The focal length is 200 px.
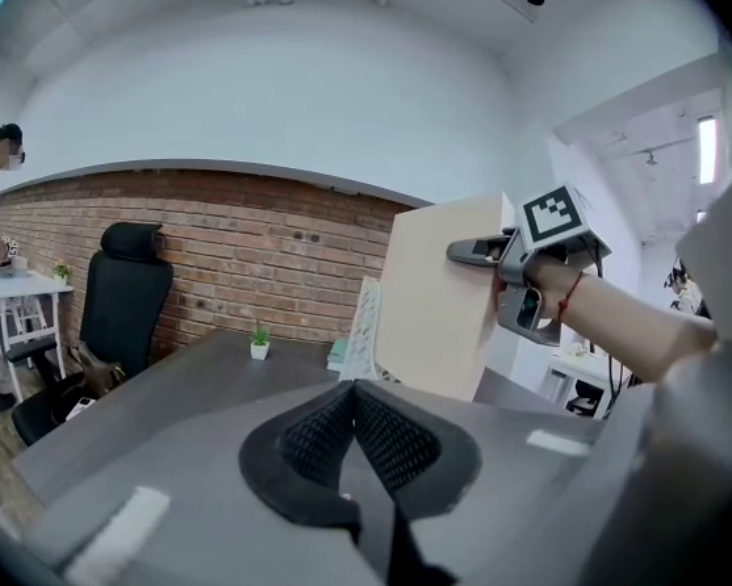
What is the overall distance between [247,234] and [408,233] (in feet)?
2.22

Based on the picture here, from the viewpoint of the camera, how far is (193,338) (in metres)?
0.70

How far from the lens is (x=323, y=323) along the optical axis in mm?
831

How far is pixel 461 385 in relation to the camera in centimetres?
24.0

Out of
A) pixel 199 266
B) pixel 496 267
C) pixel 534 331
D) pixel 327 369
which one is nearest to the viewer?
pixel 534 331

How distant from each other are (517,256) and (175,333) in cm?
115.2

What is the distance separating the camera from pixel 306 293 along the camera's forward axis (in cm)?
80.4

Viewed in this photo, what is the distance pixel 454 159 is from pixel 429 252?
0.79 metres

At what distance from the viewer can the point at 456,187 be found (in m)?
0.80

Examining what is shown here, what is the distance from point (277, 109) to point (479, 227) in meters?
0.90

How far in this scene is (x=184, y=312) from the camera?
0.68 metres

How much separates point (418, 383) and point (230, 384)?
43.7 cm

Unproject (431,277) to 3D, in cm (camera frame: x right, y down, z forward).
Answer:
(10.8, -2.4, 31.8)

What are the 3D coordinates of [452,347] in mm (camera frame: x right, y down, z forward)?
(121, 77, 263)

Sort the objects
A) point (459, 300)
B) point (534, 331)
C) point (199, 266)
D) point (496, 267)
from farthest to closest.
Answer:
1. point (199, 266)
2. point (459, 300)
3. point (496, 267)
4. point (534, 331)

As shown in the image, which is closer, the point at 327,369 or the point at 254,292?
the point at 327,369

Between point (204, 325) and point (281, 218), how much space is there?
57.5 centimetres

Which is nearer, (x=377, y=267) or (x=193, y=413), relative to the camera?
(x=193, y=413)

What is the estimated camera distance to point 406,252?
1.247 feet

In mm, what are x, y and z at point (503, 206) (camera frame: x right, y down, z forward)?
(194, -118, 233)

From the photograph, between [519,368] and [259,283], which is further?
[519,368]

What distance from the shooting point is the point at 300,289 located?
797mm

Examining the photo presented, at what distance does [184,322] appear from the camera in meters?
0.69
